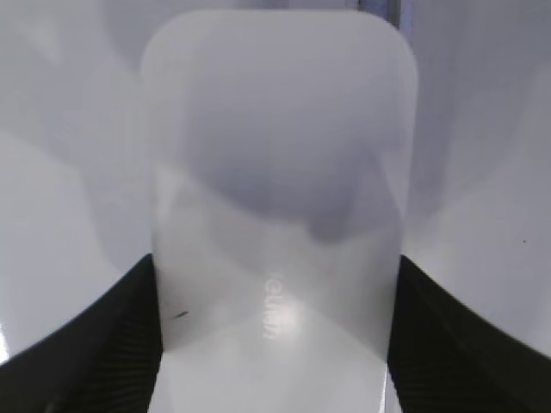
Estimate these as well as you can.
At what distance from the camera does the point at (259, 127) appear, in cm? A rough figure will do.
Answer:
10 cm
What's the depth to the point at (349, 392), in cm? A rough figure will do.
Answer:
12 cm
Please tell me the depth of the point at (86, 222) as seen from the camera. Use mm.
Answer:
156 mm
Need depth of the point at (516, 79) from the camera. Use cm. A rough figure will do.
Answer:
17 cm
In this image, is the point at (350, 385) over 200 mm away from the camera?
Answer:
no
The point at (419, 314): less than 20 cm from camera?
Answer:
yes
